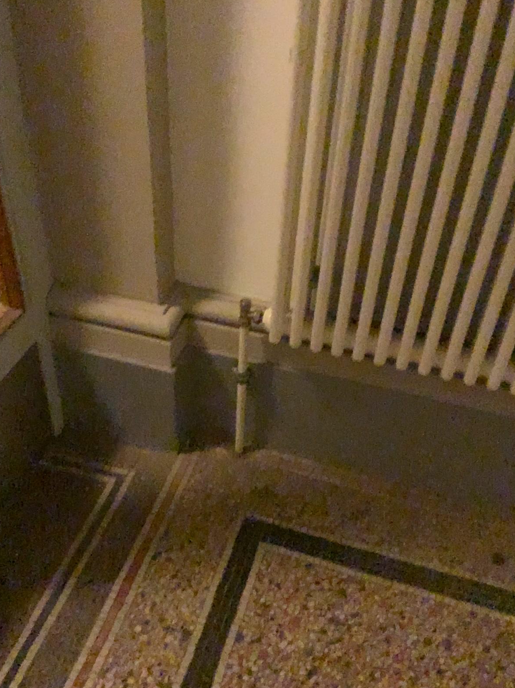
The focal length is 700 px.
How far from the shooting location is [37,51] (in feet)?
4.17

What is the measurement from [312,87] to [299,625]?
106cm

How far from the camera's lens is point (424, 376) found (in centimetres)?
148

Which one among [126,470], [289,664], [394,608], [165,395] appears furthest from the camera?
[126,470]

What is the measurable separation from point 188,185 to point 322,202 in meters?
0.33

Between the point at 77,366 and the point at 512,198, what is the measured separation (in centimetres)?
106

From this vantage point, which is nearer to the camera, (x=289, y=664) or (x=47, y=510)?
(x=289, y=664)

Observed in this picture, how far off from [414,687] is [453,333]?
0.70 metres

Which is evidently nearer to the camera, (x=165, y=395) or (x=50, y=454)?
(x=165, y=395)

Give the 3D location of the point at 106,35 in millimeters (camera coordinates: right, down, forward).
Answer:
(-267, -546, 1223)

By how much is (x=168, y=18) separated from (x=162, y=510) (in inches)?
42.5

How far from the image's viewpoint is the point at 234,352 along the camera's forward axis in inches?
65.2

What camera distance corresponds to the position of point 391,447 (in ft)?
5.55

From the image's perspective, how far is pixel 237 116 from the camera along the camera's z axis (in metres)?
1.35

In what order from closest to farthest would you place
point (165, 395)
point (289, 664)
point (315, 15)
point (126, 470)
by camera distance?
point (315, 15) < point (289, 664) < point (165, 395) < point (126, 470)

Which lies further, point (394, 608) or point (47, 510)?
point (47, 510)

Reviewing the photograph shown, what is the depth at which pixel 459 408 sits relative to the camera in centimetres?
155

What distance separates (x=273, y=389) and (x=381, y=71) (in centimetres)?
81

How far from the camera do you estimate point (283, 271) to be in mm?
1408

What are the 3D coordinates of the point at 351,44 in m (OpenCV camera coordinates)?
(0.15, -0.48, 1.10)

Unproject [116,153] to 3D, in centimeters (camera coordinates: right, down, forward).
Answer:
(-28, -38, 137)

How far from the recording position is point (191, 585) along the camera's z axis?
1.53 meters

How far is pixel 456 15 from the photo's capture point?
104 centimetres
